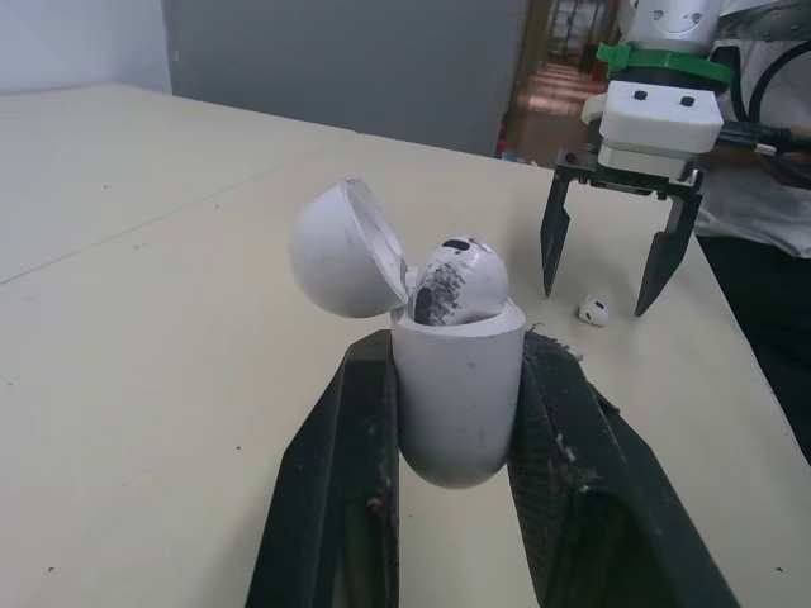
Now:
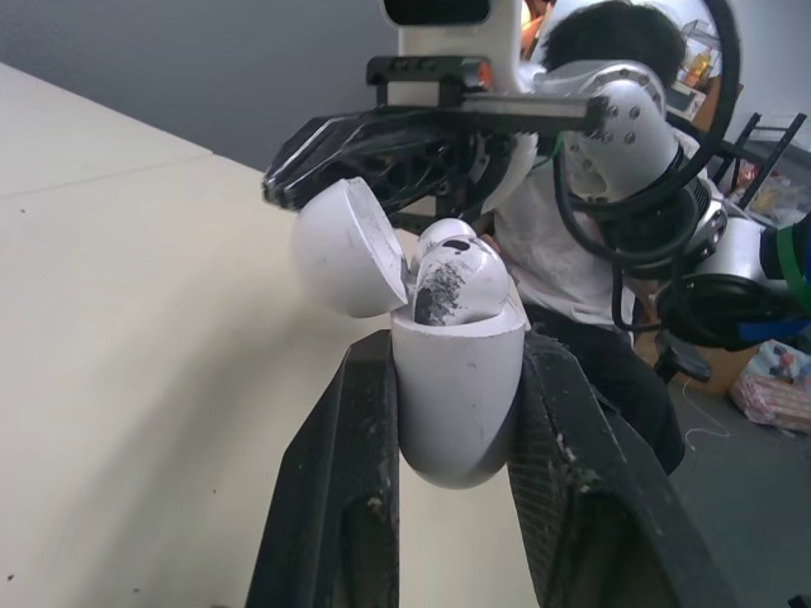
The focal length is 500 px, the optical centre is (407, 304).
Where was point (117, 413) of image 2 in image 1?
hidden
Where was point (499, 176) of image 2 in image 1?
moved
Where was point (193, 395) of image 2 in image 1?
hidden
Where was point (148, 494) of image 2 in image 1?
hidden
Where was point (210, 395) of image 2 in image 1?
hidden
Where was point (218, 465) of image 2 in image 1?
hidden
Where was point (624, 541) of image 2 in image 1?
on the gripper
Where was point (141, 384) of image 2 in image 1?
hidden
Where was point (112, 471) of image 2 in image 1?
hidden
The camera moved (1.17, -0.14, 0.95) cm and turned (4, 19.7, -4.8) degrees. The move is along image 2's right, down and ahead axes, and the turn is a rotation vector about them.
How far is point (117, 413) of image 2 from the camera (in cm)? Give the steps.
Same point in image 1: hidden, so can't triangulate
Depth: about 19.6 cm
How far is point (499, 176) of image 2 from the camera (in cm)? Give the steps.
Same point in image 1: it moved, so can't triangulate
Depth: about 18.9 cm
